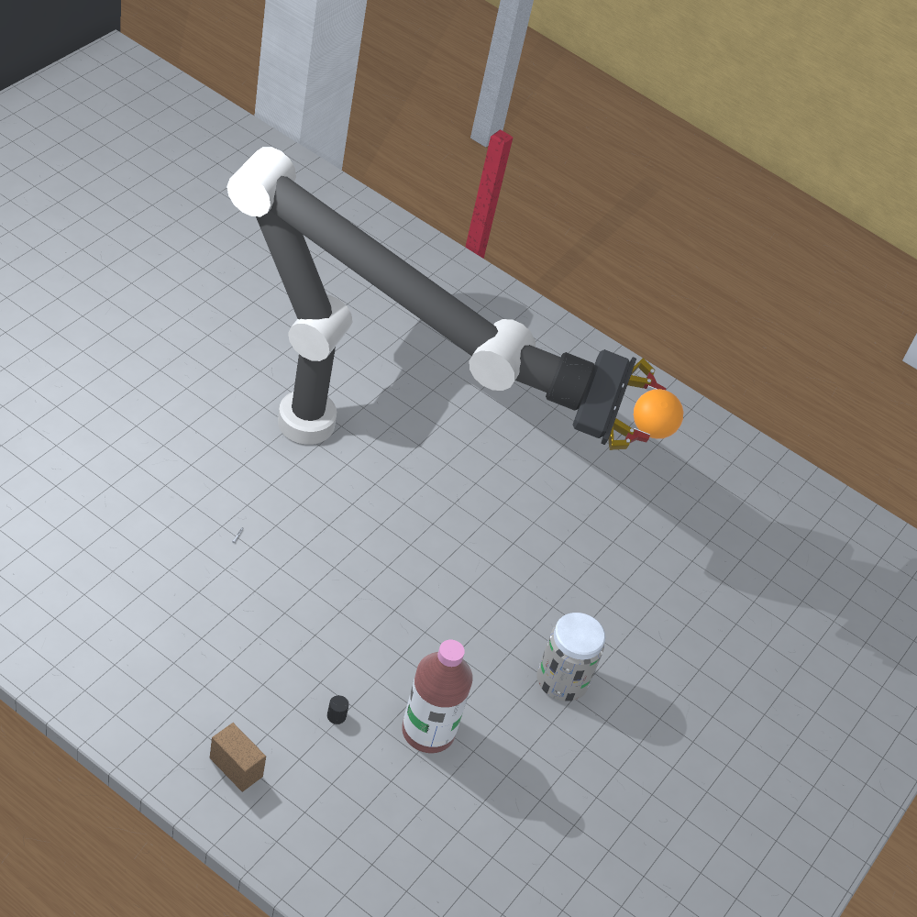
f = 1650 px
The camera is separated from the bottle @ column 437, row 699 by 1.97 metres.
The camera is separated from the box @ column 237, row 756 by 1.95 metres.
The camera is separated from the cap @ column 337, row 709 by 2.05 metres.
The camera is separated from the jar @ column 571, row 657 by 2.07 metres.
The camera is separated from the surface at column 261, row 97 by 3.60 metres.
